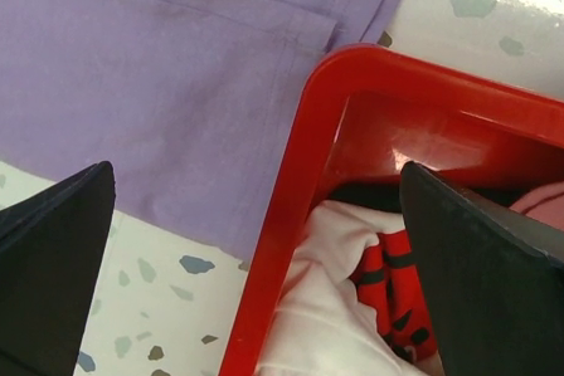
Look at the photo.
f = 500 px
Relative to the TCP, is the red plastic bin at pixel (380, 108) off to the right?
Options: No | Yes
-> Yes
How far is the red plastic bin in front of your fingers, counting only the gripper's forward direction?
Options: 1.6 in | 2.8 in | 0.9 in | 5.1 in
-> 2.8 in
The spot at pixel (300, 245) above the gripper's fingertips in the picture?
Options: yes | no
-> no
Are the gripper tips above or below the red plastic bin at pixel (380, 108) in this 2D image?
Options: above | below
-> below
